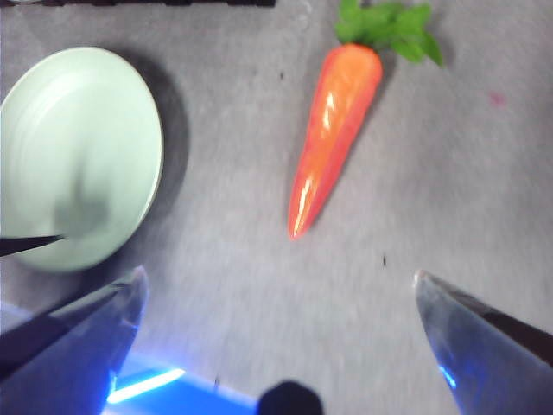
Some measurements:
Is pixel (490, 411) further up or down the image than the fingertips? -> Down
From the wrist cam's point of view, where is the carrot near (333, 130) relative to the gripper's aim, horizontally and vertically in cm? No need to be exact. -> 4 cm to the right, then 2 cm up
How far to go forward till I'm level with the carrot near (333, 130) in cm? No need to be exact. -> About 16 cm
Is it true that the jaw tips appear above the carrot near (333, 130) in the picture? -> No
